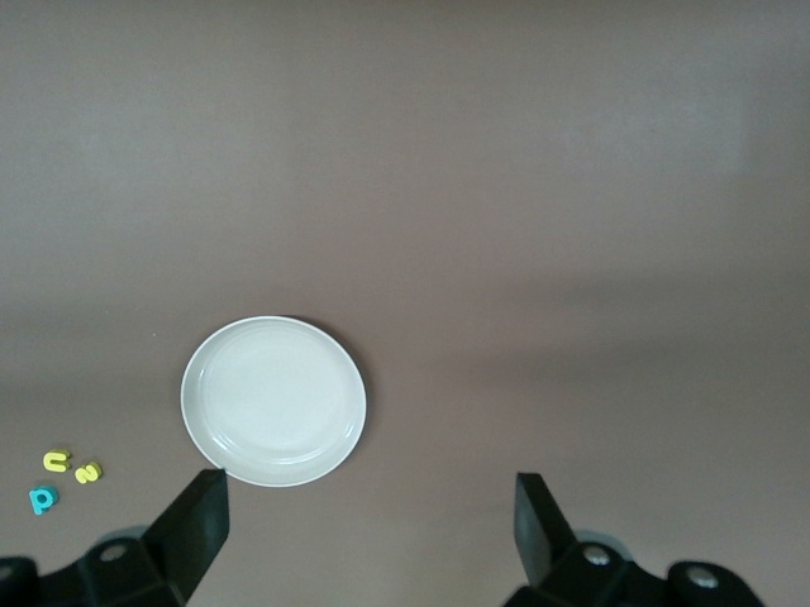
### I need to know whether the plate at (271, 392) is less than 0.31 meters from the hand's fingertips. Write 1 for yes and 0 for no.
0

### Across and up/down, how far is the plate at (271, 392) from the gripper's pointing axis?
0.139 meters to the left, 0.082 meters down

